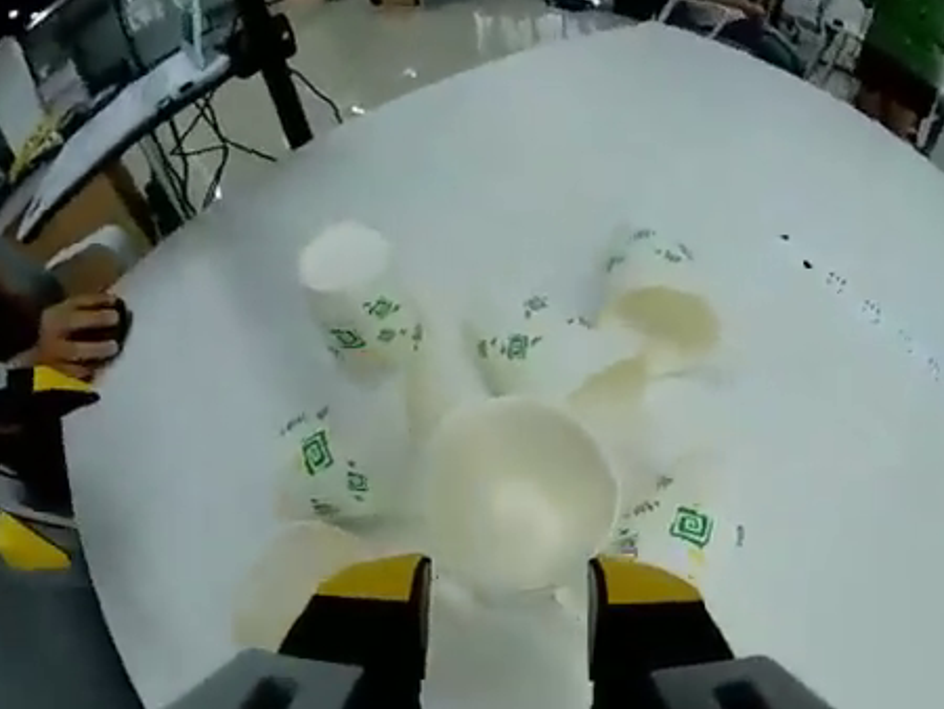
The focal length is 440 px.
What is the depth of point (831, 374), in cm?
25.9
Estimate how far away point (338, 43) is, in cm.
279.6
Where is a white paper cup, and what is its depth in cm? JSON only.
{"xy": [519, 483], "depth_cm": 15.5}
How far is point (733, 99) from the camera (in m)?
0.51
